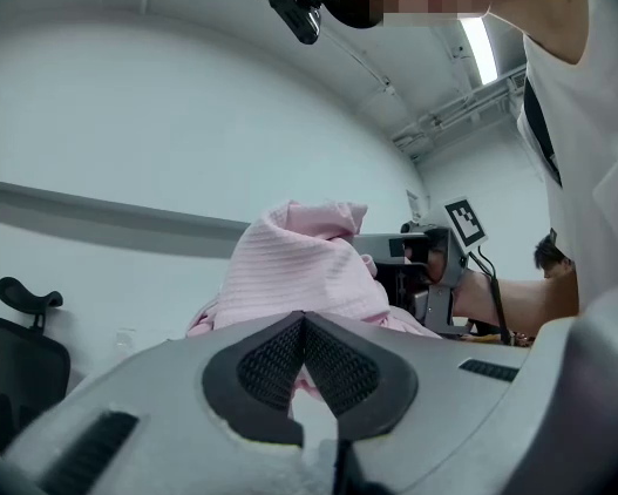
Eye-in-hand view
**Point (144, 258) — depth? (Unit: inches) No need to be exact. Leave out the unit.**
24

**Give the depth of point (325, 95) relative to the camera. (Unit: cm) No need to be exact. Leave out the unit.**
140

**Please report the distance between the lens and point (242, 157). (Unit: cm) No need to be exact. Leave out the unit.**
79

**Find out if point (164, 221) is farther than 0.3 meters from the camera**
yep

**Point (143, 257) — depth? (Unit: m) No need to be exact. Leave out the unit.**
0.60

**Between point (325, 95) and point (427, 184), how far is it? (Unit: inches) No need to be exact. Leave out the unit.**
89

